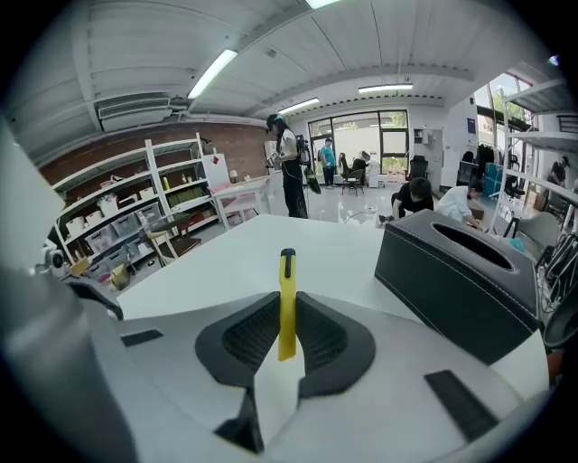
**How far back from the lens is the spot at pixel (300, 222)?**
17.6 inches

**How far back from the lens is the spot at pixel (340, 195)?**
138.8 inches

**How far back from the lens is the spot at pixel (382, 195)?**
122.1 inches

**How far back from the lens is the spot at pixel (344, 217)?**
93.4 inches

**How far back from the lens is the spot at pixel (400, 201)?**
57.2 inches

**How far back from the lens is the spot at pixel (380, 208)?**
96.8 inches

